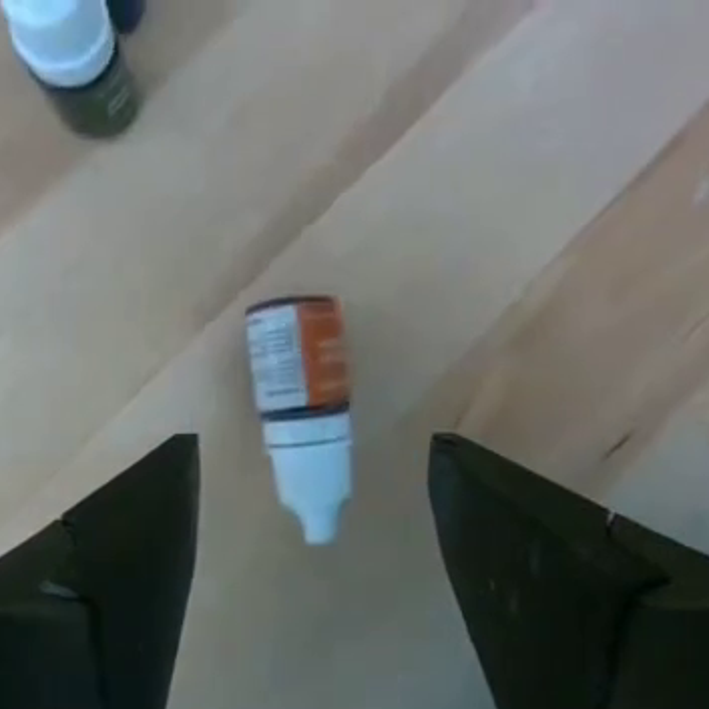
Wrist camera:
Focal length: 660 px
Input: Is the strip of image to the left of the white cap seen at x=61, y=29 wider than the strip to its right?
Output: no
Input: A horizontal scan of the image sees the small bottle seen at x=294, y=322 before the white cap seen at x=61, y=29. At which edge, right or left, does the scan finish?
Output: left
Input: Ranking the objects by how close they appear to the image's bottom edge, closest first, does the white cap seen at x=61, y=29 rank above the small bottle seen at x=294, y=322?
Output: no
